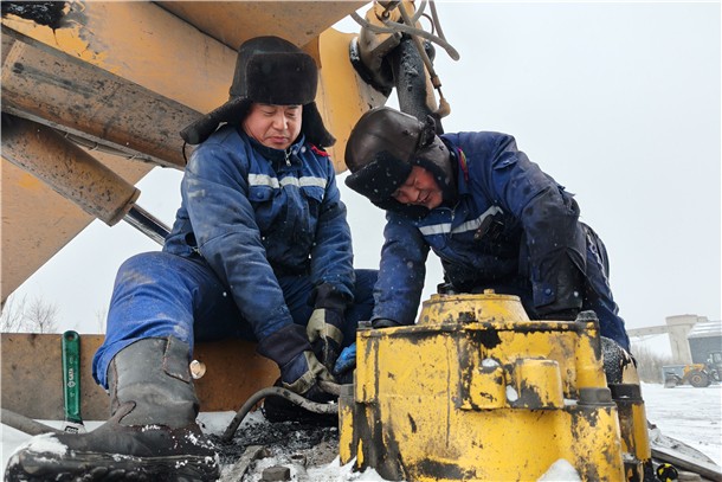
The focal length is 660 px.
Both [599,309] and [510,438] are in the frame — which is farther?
[599,309]

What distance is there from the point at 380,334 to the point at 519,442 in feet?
1.17

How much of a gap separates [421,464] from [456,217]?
119 cm

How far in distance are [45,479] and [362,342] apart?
67 cm

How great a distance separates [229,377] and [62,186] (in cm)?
98

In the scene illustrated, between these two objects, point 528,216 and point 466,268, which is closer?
point 528,216

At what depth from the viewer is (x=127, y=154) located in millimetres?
2641

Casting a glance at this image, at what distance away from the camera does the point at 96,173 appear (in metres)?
2.59

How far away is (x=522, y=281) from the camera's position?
7.77 feet

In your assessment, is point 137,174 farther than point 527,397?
Yes

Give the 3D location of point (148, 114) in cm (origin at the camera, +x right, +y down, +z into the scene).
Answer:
(-77, -46, 239)

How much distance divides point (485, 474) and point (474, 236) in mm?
1201

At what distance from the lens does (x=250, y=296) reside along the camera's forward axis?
2.01 m

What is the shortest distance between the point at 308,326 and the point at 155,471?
0.94 meters

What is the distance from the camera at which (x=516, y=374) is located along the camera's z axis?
1.23m

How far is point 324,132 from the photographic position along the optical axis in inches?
102

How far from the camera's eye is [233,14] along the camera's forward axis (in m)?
2.37

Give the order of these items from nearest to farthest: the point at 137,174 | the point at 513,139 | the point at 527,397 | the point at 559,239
the point at 527,397
the point at 559,239
the point at 513,139
the point at 137,174

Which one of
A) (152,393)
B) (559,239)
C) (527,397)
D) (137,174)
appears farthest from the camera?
(137,174)

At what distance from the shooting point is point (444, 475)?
126cm

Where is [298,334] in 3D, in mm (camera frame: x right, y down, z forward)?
(-187, 282, 1980)

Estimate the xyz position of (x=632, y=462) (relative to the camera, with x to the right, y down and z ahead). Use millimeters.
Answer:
(551, 449, 1334)

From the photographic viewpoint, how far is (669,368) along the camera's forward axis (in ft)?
48.9
